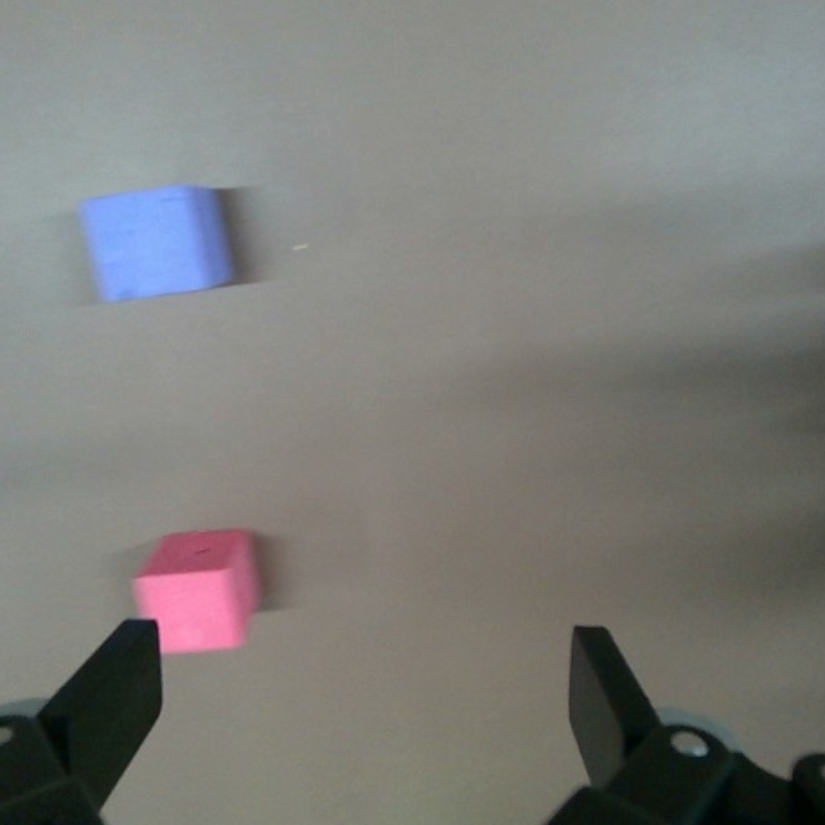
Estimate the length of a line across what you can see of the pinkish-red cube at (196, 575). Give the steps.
True size ≈ 8.1 cm
Edges: (194, 533), (202, 651)
Size in the image = √((202 - 194)² + (651 - 533)²) = 118 px
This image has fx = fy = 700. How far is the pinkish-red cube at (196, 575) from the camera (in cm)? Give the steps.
Distance = focal length · true size / size in the image = 700 · 8.1 / 118 = 48.1 cm
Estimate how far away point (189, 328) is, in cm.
46.1
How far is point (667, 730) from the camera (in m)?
0.110
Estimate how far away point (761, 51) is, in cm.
42.1
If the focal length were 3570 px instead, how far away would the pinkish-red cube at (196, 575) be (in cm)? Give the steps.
Distance = focal length · true size / size in the image = 3570 · 8.1 / 118 = 245.1 cm
